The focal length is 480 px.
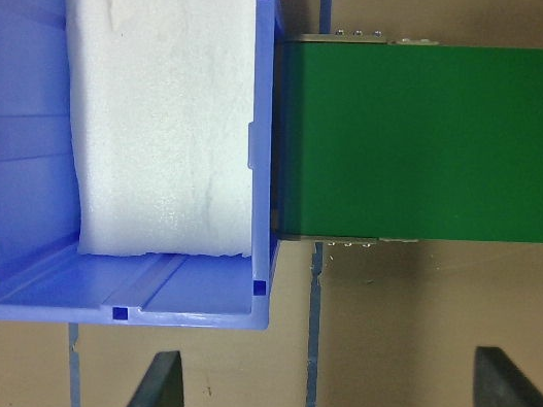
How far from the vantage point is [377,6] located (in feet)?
1.33

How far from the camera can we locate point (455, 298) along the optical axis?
0.45m

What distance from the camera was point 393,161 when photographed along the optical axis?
0.36 m

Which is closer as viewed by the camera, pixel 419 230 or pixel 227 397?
pixel 419 230

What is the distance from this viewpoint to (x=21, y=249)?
36.3 cm

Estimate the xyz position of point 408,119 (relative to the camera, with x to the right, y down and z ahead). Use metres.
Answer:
(0.104, -0.064, 0.355)

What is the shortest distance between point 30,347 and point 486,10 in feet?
1.75

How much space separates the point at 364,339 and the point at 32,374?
1.093 ft

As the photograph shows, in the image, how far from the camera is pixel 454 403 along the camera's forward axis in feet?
1.54

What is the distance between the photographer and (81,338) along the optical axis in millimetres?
482

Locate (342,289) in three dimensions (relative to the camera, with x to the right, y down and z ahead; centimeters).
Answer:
(6.8, 8.1, 45.4)

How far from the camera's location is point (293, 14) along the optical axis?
0.41 metres

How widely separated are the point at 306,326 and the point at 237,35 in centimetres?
27.5

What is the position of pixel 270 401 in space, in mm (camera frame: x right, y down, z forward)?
(-1, 197, 481)

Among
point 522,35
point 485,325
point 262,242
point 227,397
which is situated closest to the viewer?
point 262,242

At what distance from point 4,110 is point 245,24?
192 mm

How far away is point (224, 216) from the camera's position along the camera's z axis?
0.42 m

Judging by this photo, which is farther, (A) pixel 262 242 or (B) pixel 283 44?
(B) pixel 283 44

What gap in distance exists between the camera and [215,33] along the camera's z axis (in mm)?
393

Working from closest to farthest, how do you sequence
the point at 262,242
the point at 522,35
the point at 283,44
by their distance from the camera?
the point at 262,242 → the point at 283,44 → the point at 522,35

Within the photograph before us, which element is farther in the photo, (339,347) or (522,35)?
(339,347)

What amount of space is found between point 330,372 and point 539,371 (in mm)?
203

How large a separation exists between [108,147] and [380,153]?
230 mm
